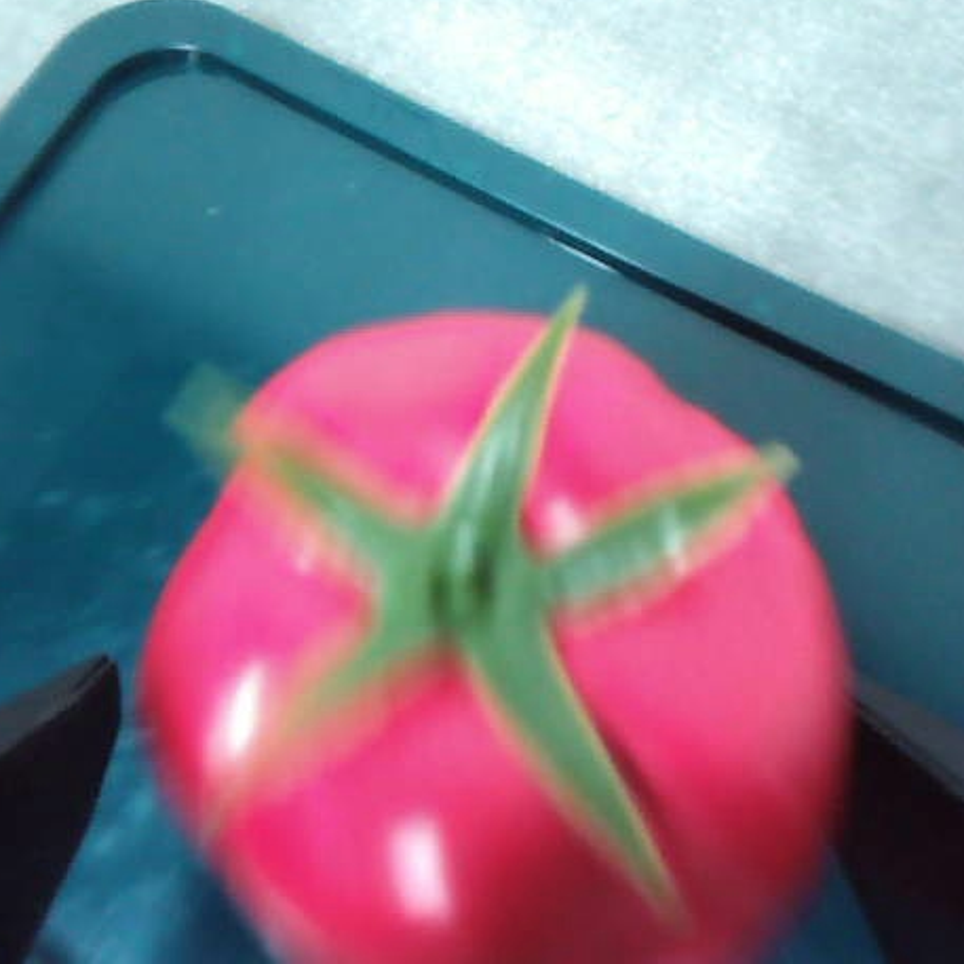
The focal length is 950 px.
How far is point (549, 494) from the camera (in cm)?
9.0
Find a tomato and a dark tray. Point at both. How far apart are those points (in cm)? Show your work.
Tomato: at (492, 678), depth ≈ 8.5 cm
Dark tray: at (193, 195), depth ≈ 17.4 cm
Gap across the image ≈ 8.5 cm
Depth gap = 17.4 - 8.5 = 8.9 cm
Distance = sqrt(gap across the image^2 + depth gap^2) = sqrt(8.5^2 + 8.9^2) = 12.3 cm
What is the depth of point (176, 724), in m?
0.091
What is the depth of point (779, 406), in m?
0.157
